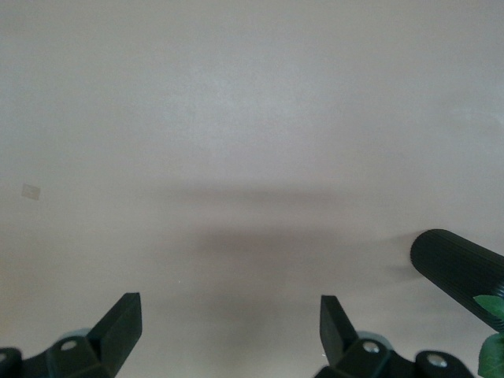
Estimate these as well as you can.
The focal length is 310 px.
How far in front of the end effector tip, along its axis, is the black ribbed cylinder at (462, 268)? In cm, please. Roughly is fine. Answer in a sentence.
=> In the gripper's forward direction, the gap from the tips to the black ribbed cylinder at (462, 268) measures 28 cm.
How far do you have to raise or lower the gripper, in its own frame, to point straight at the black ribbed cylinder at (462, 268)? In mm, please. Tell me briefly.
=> Go 90 mm down.
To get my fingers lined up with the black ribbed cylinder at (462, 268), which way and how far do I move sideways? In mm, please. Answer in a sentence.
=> The horizontal offset in the image from the tool tip to the black ribbed cylinder at (462, 268) is 327 mm to the right.
